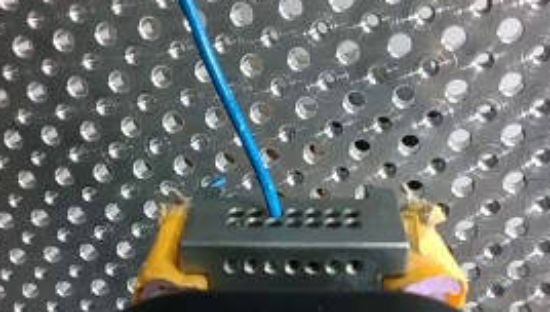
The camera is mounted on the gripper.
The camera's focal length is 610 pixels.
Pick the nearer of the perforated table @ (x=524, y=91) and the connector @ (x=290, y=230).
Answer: The connector, by the look of it.
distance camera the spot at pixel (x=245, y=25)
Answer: 24.8 cm or so.
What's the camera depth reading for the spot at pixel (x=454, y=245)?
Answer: Around 26.0 cm.
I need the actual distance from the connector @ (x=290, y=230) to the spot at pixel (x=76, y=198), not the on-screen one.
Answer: Roughly 20.0 cm in a straight line.
